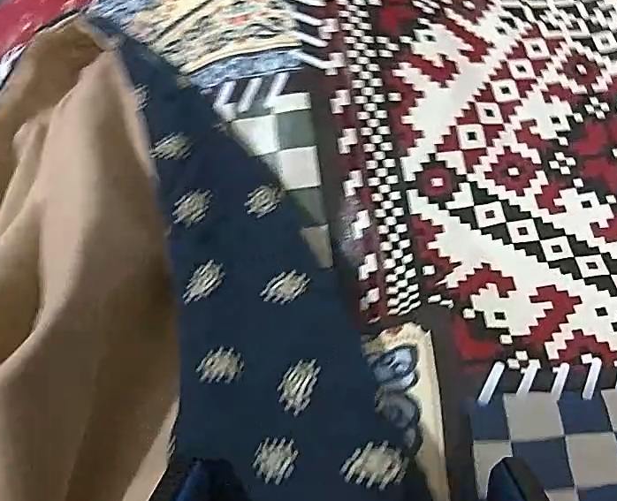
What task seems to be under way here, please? The gripper seems to be handling a piece of fabric, perhaps to fold or move it, though a single photo can't confirm this.
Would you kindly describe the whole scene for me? A piece of tan fabric with a navy band bearing pale woven motifs lies on the left. Beneath it is a patchwork-style cloth with red, black and white geometric patterns, checked sections and white stitch-like marks. Dark tips, probably from the gripper, show at the bottom edge.
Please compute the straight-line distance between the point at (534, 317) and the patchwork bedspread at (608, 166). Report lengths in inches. 2.8
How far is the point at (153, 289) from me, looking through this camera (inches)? 5.6
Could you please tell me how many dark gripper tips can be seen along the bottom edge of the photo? Two dark gripper tips can be seen along the bottom edge.
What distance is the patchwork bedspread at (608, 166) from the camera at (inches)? 7.0
